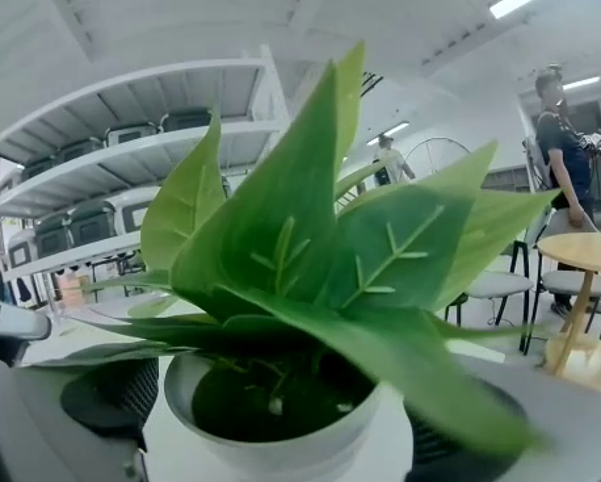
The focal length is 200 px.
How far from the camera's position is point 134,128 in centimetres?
75.8

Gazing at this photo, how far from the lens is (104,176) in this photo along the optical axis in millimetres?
808

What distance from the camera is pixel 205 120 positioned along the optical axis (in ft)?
3.00

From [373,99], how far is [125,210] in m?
4.42

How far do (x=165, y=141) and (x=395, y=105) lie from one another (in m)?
4.50

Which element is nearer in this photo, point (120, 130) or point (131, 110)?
point (120, 130)

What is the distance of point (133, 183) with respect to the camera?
3.502 ft

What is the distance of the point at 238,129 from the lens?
0.87 meters

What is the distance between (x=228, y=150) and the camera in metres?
1.10

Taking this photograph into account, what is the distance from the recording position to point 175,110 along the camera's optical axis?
835 mm

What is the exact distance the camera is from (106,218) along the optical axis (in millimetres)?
739

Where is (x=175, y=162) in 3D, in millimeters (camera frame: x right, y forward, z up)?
(-741, 1012, 489)

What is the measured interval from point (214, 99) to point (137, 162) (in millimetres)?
677

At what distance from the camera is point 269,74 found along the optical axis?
921mm

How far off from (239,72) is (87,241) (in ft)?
4.17

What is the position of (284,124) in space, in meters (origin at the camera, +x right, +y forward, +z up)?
(-0.073, 0.957, 0.612)

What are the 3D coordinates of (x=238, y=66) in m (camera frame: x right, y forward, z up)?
(-0.310, 0.863, 0.973)

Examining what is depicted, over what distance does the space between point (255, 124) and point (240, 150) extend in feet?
0.92

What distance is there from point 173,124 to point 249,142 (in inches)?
17.09
